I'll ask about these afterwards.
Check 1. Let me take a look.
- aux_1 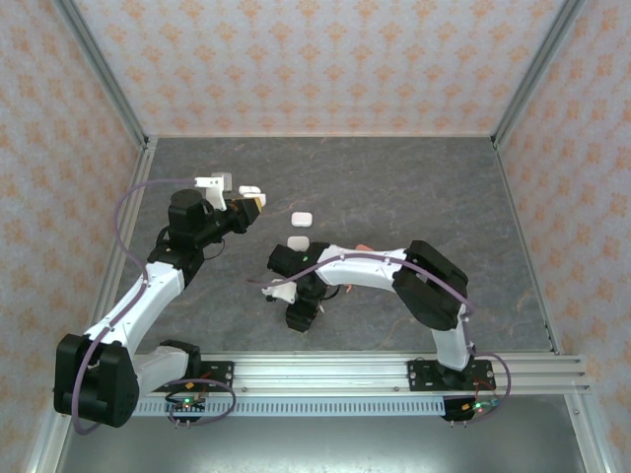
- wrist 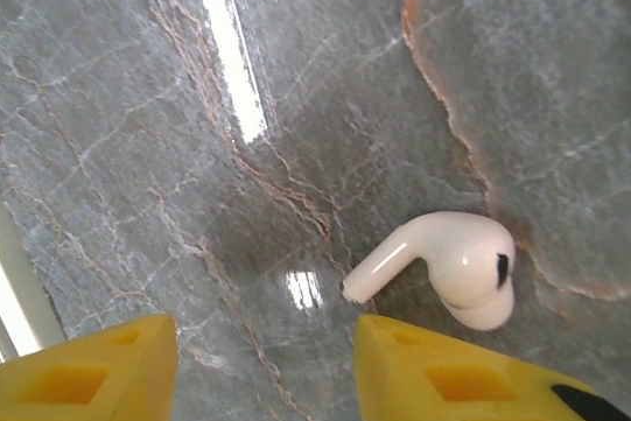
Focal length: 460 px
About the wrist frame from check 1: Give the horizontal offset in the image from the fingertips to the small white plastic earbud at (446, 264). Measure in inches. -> right: 1.2 inches
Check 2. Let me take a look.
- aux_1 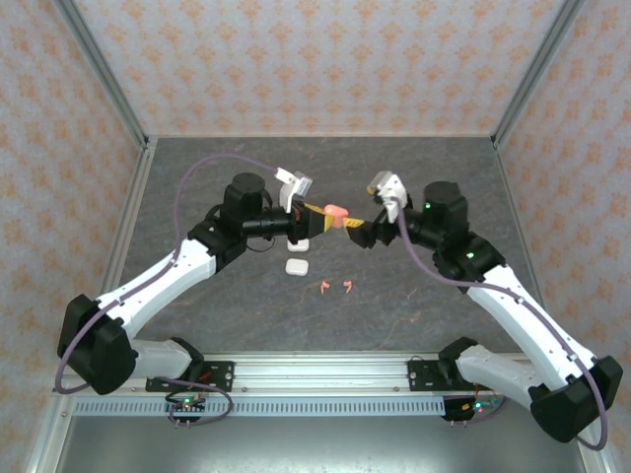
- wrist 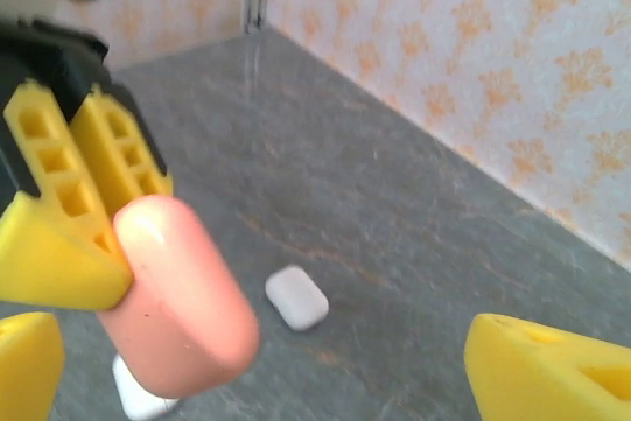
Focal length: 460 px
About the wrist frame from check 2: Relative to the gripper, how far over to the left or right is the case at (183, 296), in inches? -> left: 0.9 inches
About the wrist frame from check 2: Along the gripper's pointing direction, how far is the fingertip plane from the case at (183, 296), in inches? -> 1.1 inches
